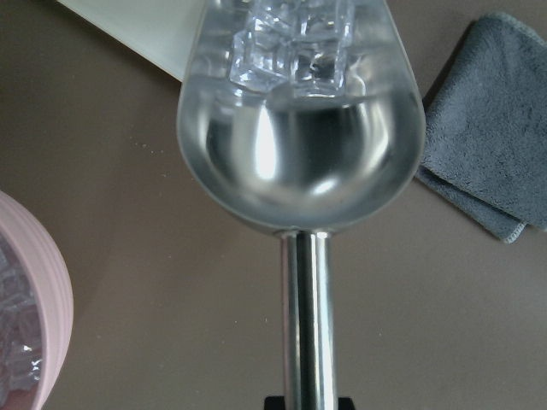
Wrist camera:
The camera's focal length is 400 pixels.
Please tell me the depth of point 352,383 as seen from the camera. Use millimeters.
Roughly 309 mm.

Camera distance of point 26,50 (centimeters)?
It's about 28.8 cm away.

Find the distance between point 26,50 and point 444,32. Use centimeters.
My estimate is 30.5 cm.

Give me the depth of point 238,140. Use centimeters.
Somewhere near 15.7 cm.

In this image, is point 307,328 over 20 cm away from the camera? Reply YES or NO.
NO

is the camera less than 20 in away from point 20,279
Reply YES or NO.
YES

